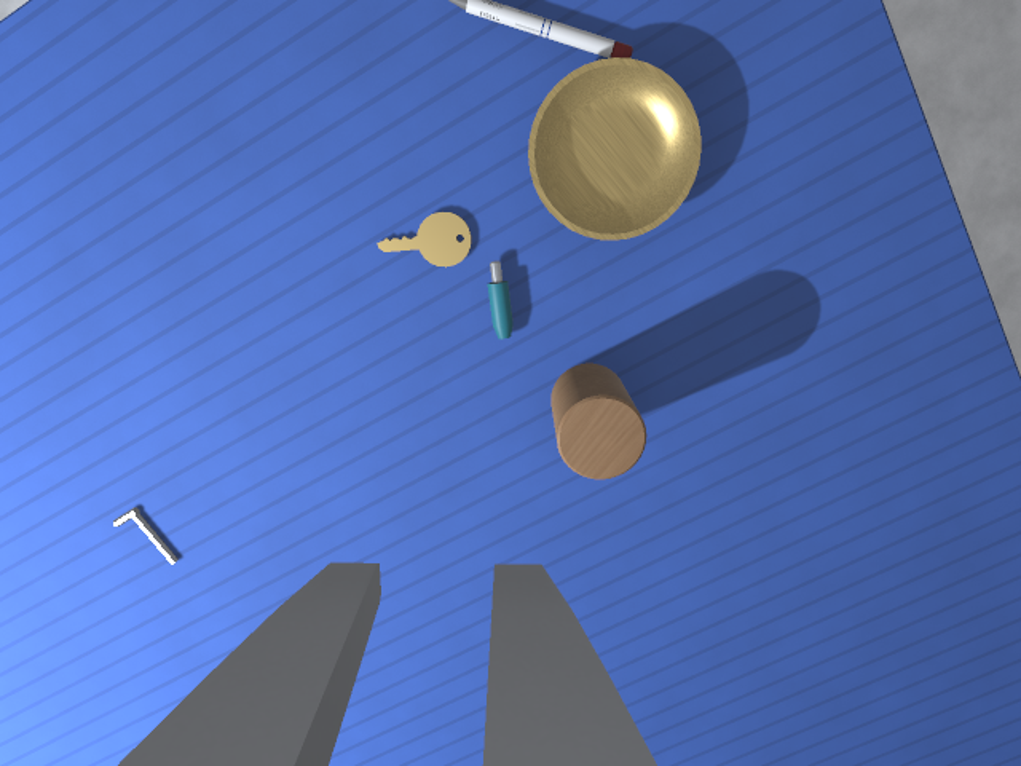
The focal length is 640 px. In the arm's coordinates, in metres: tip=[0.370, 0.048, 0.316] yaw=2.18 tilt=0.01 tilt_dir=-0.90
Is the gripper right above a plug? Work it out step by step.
Plug: pixel (500, 302)
Going straight down, the gripper lands at: (498, 304)
Gap right in the image: about 0.001 m
Gap up in the image: about 0.002 m
Image right, in the arm's axes = (cos(yaw), sin(yaw)) = (cos(2.18), sin(2.18)) = (-0.572, 0.820)
Image up, in the arm's axes = (-sin(yaw), cos(yaw)) = (-0.820, -0.572)
Move = gap right * image right + gap up * image up = 0.001 * (-0.572, 0.820) + 0.002 * (-0.820, -0.572) = (-0.002, 0.000) m
New position = tip + move = (0.370, 0.048) + (-0.002, 0.000) = (0.368, 0.048) m
Distance to move = sqrt((-0.002)^2 + 0.000^2) = 0.002 m
Lined up (within 0.02 m)? 0.002 < 0.02, so yes
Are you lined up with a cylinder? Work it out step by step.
Cylinder: pixel (597, 422)
Going straight down, the gripper lands at: (498, 304)
Gap right in the image: about 0.048 m
Gap up in the image: about -0.045 m
Image right, in the arm's axes = (cos(yaw), sin(yaw)) = (cos(2.18), sin(2.18)) = (-0.572, 0.820)
Image up, in the arm's axes = (-sin(yaw), cos(yaw)) = (-0.820, -0.572)
Move = gap right * image right + gap up * image up = 0.048 * (-0.572, 0.820) + (-0.045) * (-0.820, -0.572) = (0.009, 0.065) m
New position = tip + move = (0.370, 0.048) + (0.009, 0.065) = (0.379, 0.113) m
Distance to move = sqrt(0.009^2 + 0.065^2) = 0.066 m
Lined up (within 0.02 m)? 0.066 >= 0.02, so no
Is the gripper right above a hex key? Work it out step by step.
Hex key: pixel (147, 532)
Going straight down, the gripper lands at: (498, 304)
Gap right in the image: about -0.206 m
Gap up in the image: about -0.138 m
Image right, in the arm's axes = (cos(yaw), sin(yaw)) = (cos(2.18), sin(2.18)) = (-0.572, 0.820)
Image up, in the arm's axes = (-sin(yaw), cos(yaw)) = (-0.820, -0.572)
Move = gap right * image right + gap up * image up = -0.206 * (-0.572, 0.820) + (-0.138) * (-0.820, -0.572) = (0.231, -0.090) m
New position = tip + move = (0.370, 0.048) + (0.231, -0.090) = (0.601, -0.042) m
Distance to move = sqrt(0.231^2 + (-0.090)^2) = 0.248 m
Lined up (within 0.02 m)? 0.248 >= 0.02, so no
